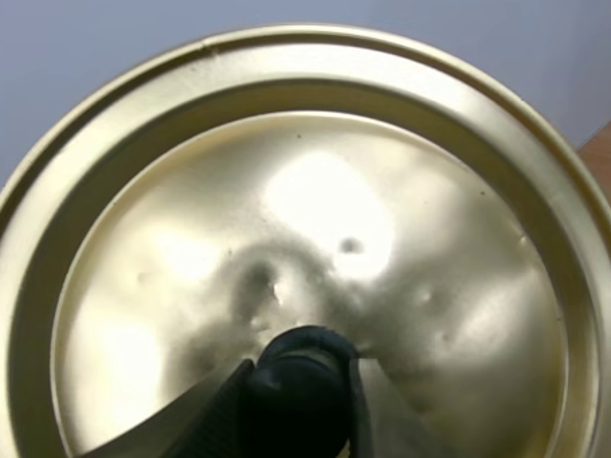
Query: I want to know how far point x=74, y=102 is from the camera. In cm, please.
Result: Close to 34.7 centimetres.
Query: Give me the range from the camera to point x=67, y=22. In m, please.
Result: Its depth is about 0.326 metres.
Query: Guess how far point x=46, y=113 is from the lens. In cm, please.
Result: I'd say 34.0 centimetres.
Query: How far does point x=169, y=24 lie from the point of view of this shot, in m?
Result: Point x=169, y=24 sits about 0.356 metres away.
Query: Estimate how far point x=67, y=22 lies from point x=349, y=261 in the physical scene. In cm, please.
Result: Somewhere around 27.1 centimetres.
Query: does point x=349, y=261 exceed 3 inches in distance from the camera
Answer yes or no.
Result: Yes.
